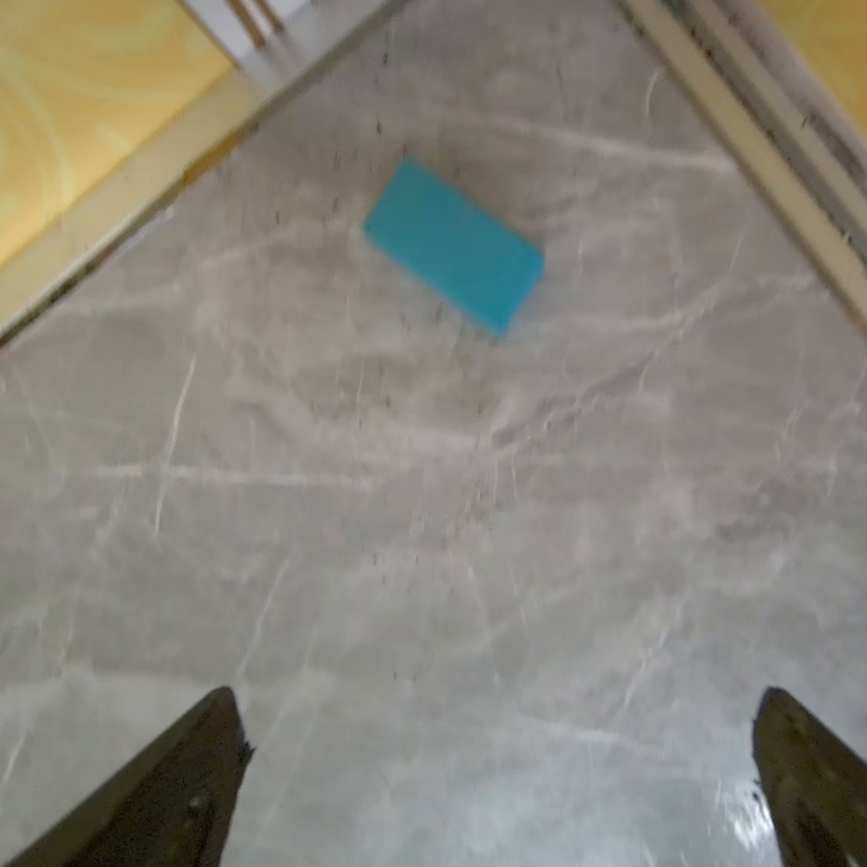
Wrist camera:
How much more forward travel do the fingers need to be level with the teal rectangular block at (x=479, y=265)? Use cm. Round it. approximately 12 cm
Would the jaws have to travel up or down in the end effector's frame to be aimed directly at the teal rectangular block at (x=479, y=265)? up
